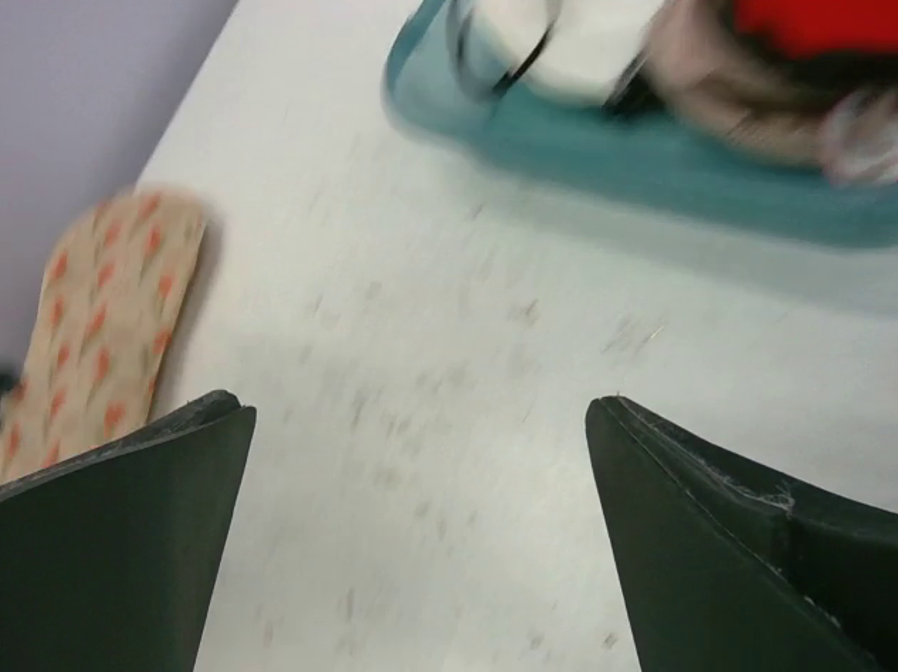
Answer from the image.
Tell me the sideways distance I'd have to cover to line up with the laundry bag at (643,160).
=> right: 131 mm
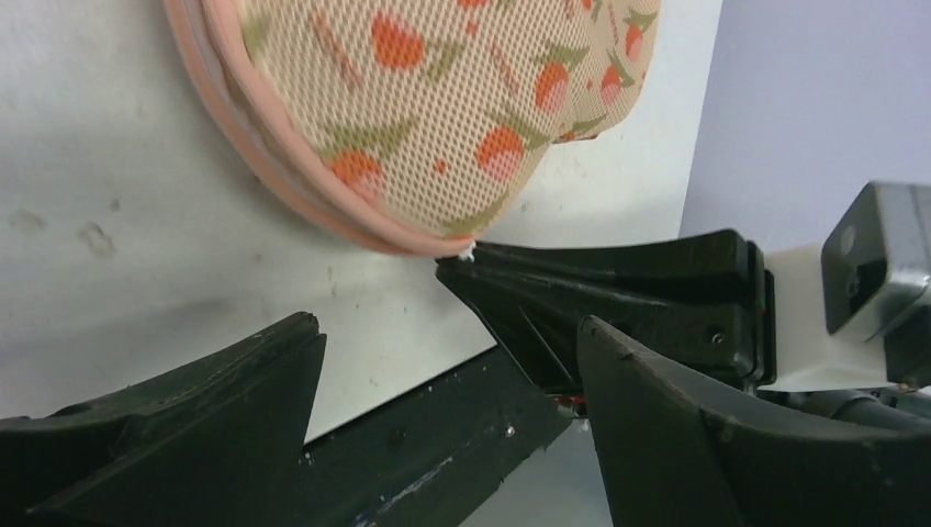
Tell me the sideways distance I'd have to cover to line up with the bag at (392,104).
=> left: 19 mm
